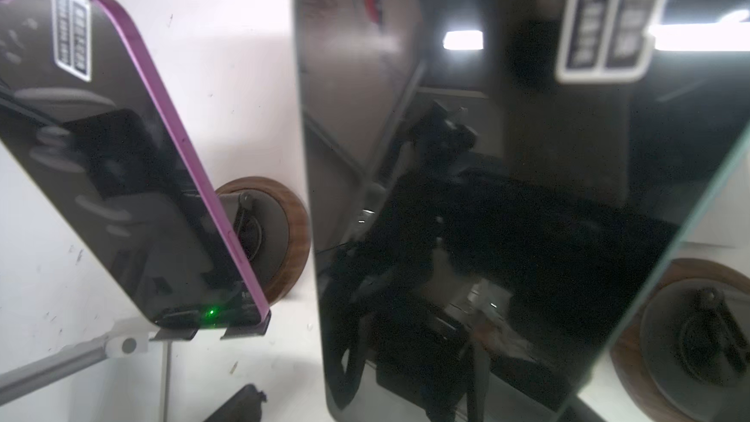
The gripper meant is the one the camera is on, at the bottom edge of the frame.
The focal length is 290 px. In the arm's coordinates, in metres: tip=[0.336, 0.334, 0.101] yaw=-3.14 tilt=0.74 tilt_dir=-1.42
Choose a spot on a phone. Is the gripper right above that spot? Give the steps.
Phone: at (95, 138)
Where the gripper would land: (422, 361)
Gap right in the picture ≈ -0.118 m
Gap up in the picture ≈ 0.084 m
Picture right, in the arm's axes = (cos(yaw), sin(yaw)) = (cos(-3.14), sin(-3.14)) = (-1.000, -0.002)
Picture up, in the arm's axes = (-sin(yaw), cos(yaw)) = (0.002, -1.000)
Move = gap right × picture right + gap up × picture up = -0.118 × (-1.000, -0.002) + 0.084 × (0.002, -1.000) = (0.118, -0.084) m
Goal = tip + move = (0.336, 0.334) + (0.118, -0.084) = (0.454, 0.250) m
Distance to move = √(0.118² + (-0.084)²) = 0.145 m
Lined up (within 0.02 m)? 0.145 ≥ 0.02, so no
